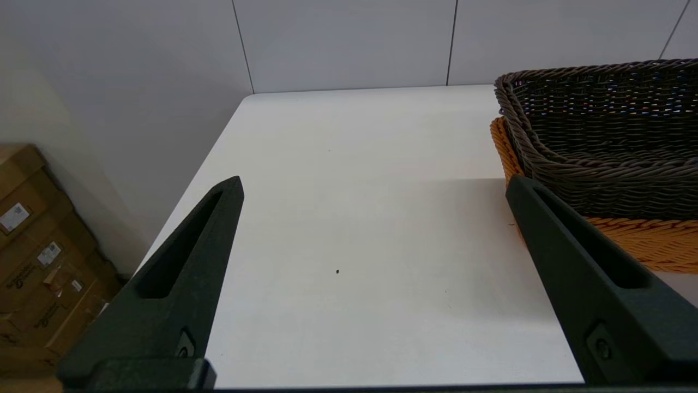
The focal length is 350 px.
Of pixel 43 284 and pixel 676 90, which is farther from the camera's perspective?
pixel 43 284

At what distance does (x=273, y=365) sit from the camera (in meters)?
0.293

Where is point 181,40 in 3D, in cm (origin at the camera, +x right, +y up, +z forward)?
(-33.4, 31.1, 67.7)

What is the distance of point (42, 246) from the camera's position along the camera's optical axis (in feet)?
2.889

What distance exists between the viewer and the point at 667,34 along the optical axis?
688 mm

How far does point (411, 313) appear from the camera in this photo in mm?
326

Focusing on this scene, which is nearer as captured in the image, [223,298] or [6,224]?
[223,298]

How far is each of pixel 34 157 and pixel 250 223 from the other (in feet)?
2.605

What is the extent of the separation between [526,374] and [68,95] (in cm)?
96.1

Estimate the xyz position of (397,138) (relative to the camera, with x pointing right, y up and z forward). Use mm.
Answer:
(72, 103, 576)

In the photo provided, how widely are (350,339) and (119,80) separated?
743 millimetres

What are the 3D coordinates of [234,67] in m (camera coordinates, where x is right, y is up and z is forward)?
(-0.243, 0.272, 0.712)

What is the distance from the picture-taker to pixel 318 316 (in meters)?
0.327

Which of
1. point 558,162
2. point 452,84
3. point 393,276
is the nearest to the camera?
point 558,162

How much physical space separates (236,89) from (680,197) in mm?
727

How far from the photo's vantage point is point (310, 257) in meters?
0.385

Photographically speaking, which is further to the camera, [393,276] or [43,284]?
[43,284]

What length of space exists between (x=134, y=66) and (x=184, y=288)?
80.7 cm

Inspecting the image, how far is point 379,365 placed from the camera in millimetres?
290

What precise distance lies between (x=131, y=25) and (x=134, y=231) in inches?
23.30

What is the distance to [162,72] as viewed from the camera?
2.354 feet

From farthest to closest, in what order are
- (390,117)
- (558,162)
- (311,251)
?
(390,117) → (311,251) → (558,162)

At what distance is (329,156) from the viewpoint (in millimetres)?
539
